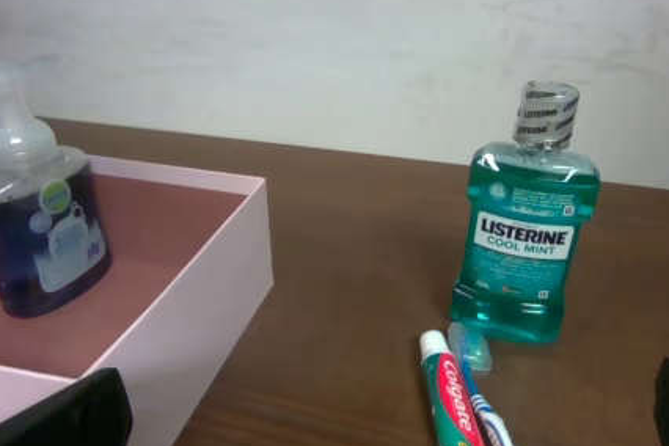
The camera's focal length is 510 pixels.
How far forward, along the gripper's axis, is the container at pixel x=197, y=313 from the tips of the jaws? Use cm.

15.8 cm

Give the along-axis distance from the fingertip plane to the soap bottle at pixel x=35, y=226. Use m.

0.224 m

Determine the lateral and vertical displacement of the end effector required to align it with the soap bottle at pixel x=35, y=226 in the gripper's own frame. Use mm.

223 mm left, 78 mm down

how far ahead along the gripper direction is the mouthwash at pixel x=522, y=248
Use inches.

8.2 in

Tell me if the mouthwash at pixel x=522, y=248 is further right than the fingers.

yes

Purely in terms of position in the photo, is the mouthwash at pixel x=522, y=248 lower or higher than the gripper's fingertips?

higher

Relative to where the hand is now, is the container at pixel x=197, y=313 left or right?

left

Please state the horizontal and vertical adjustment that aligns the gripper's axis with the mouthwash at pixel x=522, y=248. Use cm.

9.2 cm right, 8.4 cm down

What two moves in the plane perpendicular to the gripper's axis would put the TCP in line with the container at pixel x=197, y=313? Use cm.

9.7 cm left, 9.7 cm down

